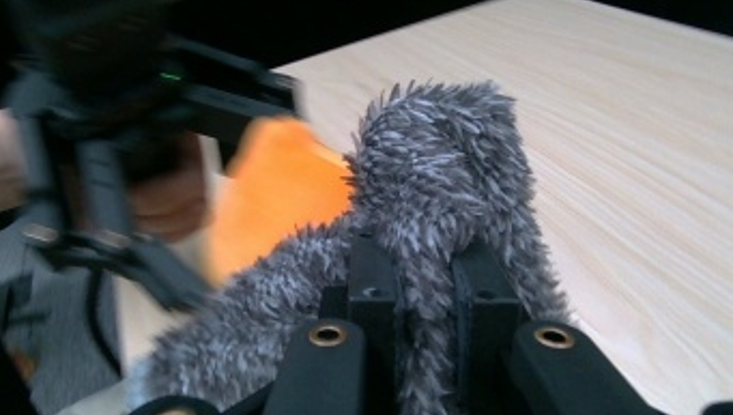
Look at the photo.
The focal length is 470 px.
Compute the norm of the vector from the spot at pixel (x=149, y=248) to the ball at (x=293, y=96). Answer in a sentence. The camera can't see the ball from here.
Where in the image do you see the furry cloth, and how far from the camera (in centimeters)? (x=439, y=183), 8.8 cm
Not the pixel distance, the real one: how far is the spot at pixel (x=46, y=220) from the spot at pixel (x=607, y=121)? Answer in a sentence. Between the spot at pixel (x=46, y=220) and the spot at pixel (x=607, y=121), the distance is 38.6 cm.
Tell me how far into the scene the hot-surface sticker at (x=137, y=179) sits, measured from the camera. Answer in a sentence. I can't tell, because I don't see any hot-surface sticker.
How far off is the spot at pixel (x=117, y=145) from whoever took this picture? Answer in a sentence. Seen from the camera, the spot at pixel (x=117, y=145) lies at a depth of 17.8 cm.
